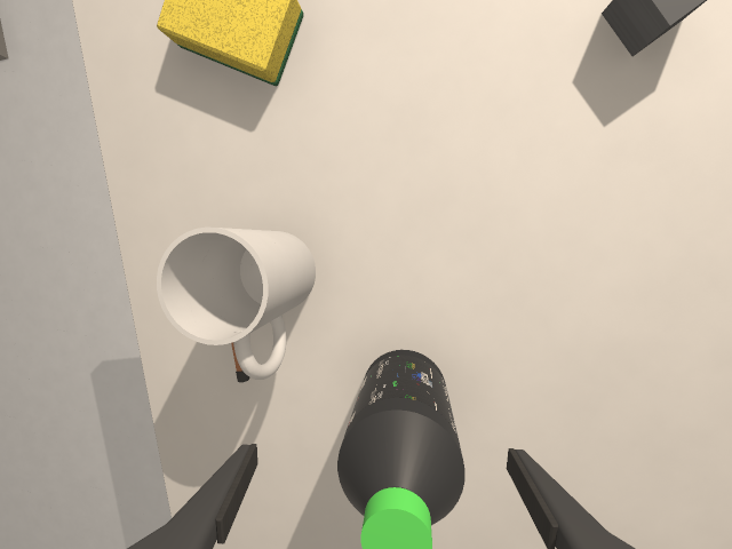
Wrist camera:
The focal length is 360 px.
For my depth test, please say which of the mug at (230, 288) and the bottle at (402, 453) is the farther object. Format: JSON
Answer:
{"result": "mug"}
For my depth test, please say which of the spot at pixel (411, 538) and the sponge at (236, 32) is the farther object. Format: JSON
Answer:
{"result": "sponge at (236, 32)"}
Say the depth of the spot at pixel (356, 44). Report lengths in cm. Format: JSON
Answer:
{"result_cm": 28.1}
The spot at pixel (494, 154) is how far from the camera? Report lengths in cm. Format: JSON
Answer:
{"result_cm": 27.6}
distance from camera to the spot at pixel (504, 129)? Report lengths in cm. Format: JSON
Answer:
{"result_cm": 27.3}
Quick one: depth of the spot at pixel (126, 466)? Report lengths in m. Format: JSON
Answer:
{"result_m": 1.385}
